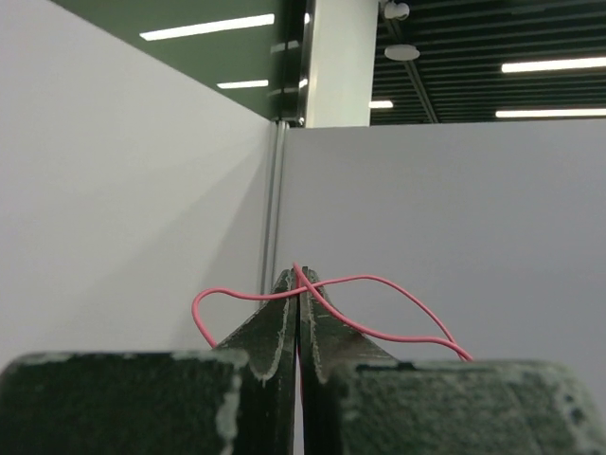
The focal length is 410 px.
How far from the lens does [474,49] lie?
2.91 meters

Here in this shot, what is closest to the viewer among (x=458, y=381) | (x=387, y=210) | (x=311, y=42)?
(x=458, y=381)

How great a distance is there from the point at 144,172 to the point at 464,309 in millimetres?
594

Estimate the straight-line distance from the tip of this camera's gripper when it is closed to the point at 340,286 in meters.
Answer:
0.70

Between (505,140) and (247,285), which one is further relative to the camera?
(247,285)

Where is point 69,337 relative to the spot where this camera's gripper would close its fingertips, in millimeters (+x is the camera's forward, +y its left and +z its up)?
(354, 288, -117)

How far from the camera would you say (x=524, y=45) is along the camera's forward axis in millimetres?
2768

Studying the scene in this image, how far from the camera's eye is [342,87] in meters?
1.73

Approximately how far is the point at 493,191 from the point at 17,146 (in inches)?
28.48

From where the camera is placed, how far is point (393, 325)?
2.596 feet

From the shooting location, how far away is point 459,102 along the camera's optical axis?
152.86 inches

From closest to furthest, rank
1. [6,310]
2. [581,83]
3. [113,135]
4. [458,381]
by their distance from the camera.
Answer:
[458,381]
[6,310]
[113,135]
[581,83]

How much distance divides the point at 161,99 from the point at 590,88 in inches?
151.70

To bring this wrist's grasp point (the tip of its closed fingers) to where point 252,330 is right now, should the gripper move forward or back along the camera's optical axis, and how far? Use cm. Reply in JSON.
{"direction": "back", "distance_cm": 5.7}

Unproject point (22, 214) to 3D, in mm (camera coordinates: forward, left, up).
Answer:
(448, 310, 14)

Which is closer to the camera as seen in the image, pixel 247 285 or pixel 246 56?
pixel 247 285

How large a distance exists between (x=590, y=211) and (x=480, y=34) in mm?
2467

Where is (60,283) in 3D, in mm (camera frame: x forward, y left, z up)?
(491, 294, -68)

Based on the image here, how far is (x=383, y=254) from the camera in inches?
31.91

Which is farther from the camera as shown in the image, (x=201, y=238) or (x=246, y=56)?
(x=246, y=56)

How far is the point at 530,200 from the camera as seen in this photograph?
71.5cm

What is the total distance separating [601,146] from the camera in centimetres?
67.9

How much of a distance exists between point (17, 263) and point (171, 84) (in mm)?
342

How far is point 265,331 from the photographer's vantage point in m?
0.09

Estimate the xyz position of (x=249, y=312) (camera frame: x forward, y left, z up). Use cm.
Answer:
(86.1, 11.3, -17.9)

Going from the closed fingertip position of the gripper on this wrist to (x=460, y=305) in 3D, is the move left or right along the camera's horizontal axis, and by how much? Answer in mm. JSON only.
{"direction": "right", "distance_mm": 291}

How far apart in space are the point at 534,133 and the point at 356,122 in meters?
1.25
